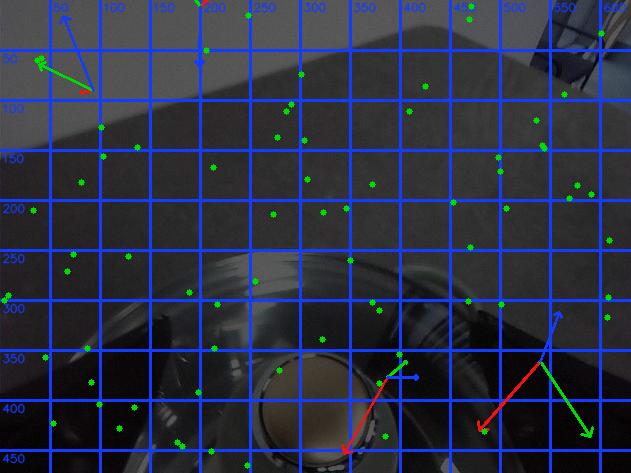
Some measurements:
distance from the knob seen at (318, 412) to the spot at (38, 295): 354 mm
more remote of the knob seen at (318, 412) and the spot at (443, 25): the spot at (443, 25)
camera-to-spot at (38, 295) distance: 406 mm
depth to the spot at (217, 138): 591 mm
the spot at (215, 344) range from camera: 255 mm
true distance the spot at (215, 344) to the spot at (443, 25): 937 mm
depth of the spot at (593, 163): 624 mm
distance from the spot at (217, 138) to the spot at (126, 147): 113 mm
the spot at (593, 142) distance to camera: 661 mm
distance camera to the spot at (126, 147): 562 mm
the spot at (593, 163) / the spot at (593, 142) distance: 56 mm
